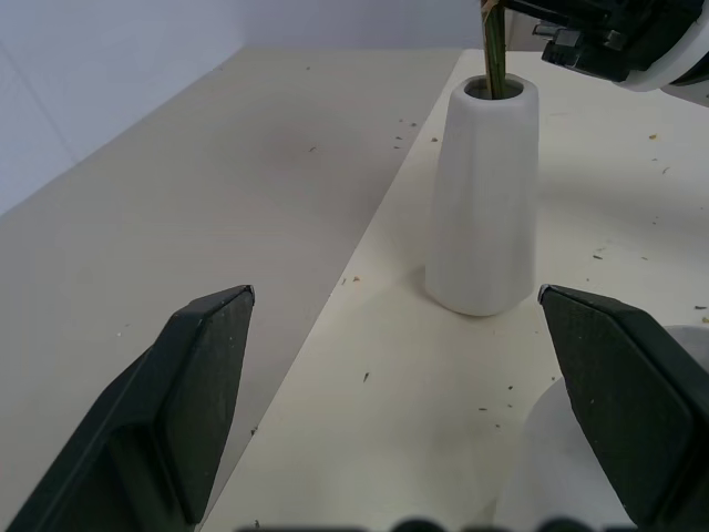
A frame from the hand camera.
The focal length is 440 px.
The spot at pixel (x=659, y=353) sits 3 inches from the camera.
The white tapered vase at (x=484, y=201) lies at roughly 9 inches from the camera.
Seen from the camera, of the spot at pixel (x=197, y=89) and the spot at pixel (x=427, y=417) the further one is the spot at pixel (x=197, y=89).
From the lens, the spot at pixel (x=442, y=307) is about 12 inches away.
